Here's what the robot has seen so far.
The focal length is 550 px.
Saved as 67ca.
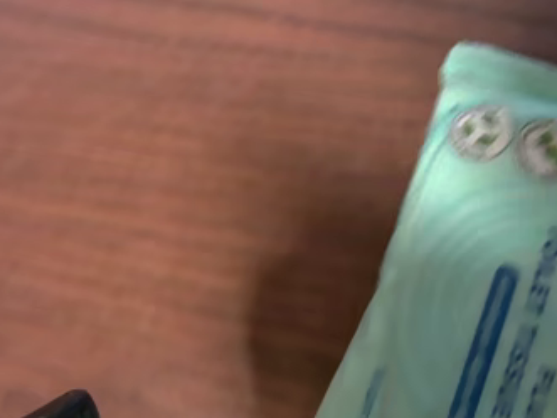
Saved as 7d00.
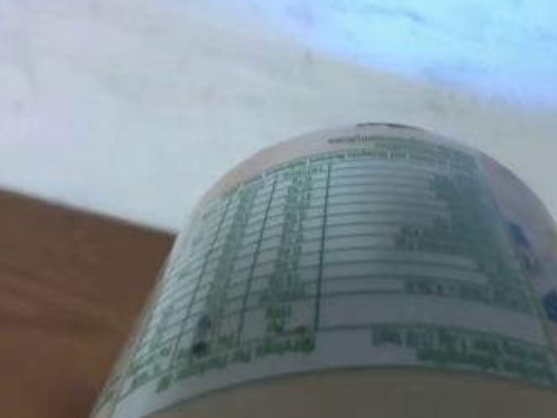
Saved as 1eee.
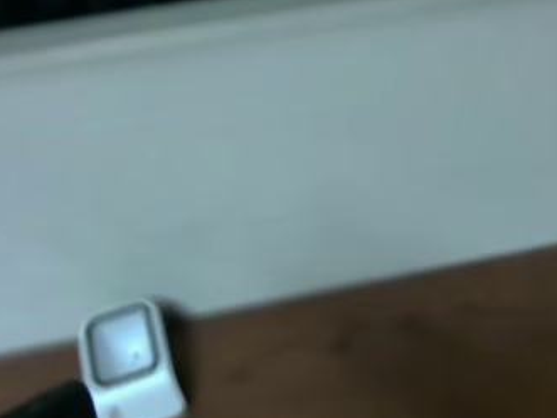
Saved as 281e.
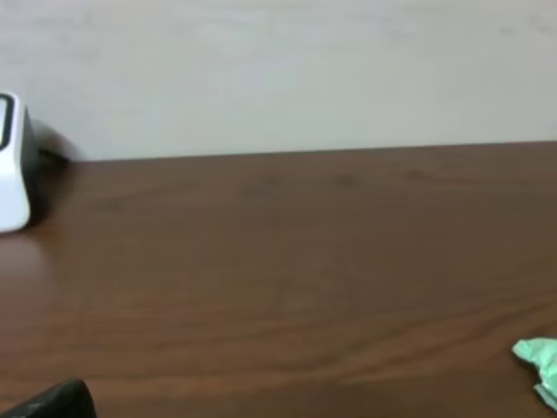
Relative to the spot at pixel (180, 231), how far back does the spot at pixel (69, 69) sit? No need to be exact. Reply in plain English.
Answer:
Something like 94 millimetres.
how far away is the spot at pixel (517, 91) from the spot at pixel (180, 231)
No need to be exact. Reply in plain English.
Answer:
Straight line: 403 millimetres.
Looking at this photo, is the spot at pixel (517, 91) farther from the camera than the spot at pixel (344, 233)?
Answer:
yes
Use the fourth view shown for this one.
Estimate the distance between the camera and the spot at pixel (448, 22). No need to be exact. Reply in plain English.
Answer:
Looks like 561 millimetres.
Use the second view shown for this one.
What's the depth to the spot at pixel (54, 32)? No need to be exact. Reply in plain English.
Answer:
Close to 253 millimetres.
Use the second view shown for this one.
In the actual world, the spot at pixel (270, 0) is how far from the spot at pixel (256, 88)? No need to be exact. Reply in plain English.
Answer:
Around 39 millimetres, point to point.
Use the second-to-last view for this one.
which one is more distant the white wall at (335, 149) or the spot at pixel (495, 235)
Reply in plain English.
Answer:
The spot at pixel (495, 235) lies farther out.
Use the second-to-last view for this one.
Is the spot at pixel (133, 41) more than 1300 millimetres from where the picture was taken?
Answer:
no
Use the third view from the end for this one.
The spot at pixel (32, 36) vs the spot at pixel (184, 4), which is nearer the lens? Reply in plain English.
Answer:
Should be the spot at pixel (184, 4).
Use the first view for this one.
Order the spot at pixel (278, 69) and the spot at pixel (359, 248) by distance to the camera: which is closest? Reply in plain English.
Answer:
I'd say the spot at pixel (359, 248).
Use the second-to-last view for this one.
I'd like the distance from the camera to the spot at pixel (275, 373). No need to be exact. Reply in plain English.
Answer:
I'd say 659 millimetres.
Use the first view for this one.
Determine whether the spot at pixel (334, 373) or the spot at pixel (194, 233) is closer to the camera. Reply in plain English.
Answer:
The spot at pixel (334, 373).
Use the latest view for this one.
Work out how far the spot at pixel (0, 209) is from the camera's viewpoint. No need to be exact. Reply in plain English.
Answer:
Estimated at 492 millimetres.
